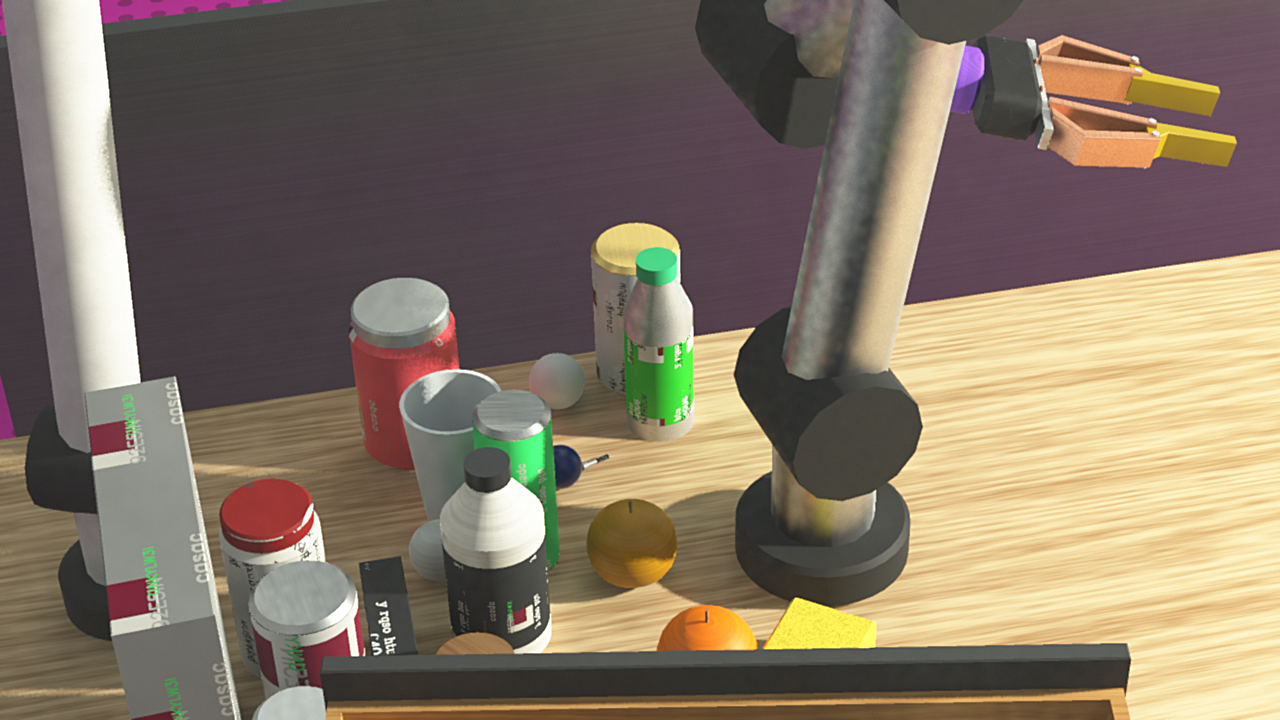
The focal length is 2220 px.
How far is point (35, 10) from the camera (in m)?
1.29
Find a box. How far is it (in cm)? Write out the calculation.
Position in the image: (157, 557)
Endpoints: (104, 567), (207, 547)
Span in the image = √((207 - 104)² + (567 - 547)²) = 105 px
Actual span ≈ 5.4 cm
Depth = focal length × actual span / span in the image = 2220 × 5.4 / 105 = 114.2 cm
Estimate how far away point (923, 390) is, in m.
1.71
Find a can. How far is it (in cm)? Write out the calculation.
Position in the image: (303, 622)
Endpoints: (254, 634), (359, 615)
Span in the image = √((359 - 254)² + (634 - 615)²) = 107 px
Actual span ≈ 6.4 cm
Depth = focal length × actual span / span in the image = 2220 × 6.4 / 107 = 132.8 cm
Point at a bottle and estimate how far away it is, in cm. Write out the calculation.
Position in the image: (496, 555)
Endpoints: (443, 555), (545, 547)
Span in the image = √((545 - 443)² + (555 - 547)²) = 102 px
Actual span ≈ 6.6 cm
Depth = focal length × actual span / span in the image = 2220 × 6.6 / 102 = 143.6 cm
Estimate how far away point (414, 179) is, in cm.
190.9
